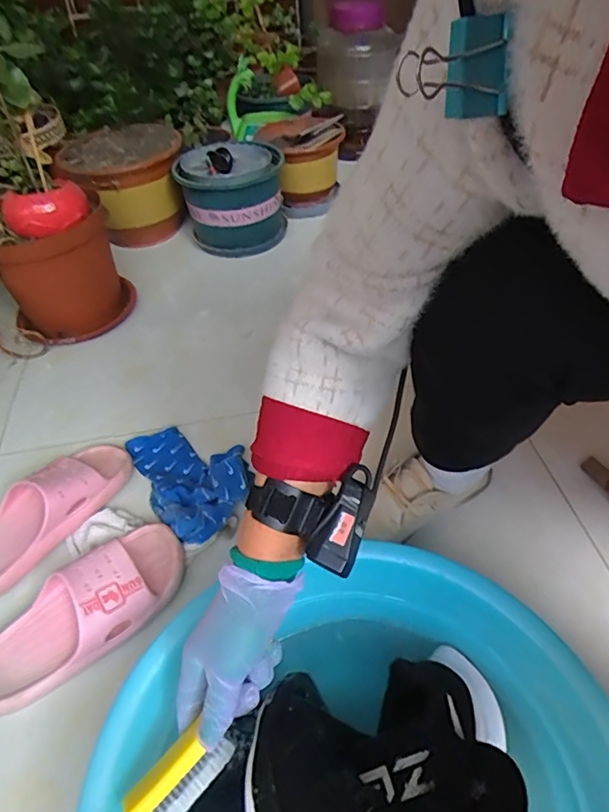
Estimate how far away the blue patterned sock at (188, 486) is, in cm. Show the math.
Endpoints: (166, 428), (214, 537)
Actual size ~ 16.9 cm
Size in pixels = sqrt((214 - 166)**2 + (537 - 428)**2) = 119 px
Focal length ~ 520 px
Depth = focal length * actual size / size in pixels = 520 * 16.9 / 119 = 73.8 cm
